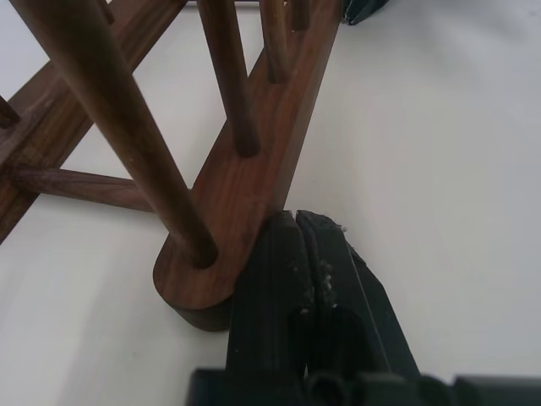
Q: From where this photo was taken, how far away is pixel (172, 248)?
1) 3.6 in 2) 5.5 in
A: 1)
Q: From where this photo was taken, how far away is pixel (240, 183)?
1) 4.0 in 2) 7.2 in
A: 1)
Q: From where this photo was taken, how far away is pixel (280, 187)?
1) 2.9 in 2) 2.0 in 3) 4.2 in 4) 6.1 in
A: 3)
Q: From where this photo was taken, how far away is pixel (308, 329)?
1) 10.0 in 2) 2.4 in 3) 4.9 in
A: 2)
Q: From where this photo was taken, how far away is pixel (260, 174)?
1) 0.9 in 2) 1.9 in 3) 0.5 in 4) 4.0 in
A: 4)
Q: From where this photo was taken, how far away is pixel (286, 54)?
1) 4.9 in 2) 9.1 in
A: 1)
